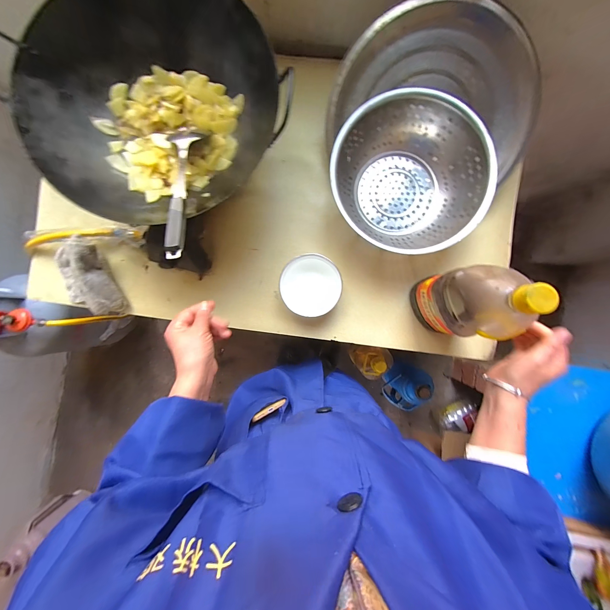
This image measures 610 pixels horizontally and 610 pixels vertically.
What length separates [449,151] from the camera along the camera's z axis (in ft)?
1.88

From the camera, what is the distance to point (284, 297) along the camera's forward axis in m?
0.58

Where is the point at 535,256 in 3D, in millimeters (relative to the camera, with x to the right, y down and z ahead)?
(1091, -228, 1222)

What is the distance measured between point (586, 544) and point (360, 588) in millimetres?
772

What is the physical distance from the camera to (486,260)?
0.61 meters

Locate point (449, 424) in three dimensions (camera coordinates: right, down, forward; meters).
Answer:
(0.663, 0.549, 1.183)

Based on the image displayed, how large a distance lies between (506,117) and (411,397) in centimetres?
90.2

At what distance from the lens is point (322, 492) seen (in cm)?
21.6

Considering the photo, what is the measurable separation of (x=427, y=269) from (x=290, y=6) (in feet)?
2.21

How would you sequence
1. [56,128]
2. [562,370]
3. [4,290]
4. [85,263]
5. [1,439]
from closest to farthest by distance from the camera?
[562,370] → [56,128] → [85,263] → [4,290] → [1,439]

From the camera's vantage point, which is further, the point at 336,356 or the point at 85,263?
the point at 336,356

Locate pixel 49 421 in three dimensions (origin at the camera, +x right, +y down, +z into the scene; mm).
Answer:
(-1255, 573, 1267)

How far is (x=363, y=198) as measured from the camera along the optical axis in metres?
0.62

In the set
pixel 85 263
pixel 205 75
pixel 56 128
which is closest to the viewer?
pixel 56 128

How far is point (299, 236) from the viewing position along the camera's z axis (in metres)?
0.63

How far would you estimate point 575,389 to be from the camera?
0.59m

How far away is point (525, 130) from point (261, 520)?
0.80 m

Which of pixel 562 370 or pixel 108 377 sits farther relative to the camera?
pixel 108 377

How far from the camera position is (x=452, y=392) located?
127.5 cm

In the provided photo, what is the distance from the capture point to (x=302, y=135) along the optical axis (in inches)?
25.08

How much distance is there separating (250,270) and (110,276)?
0.35 m

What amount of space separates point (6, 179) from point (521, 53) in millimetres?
1600

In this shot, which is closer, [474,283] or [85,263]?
[474,283]
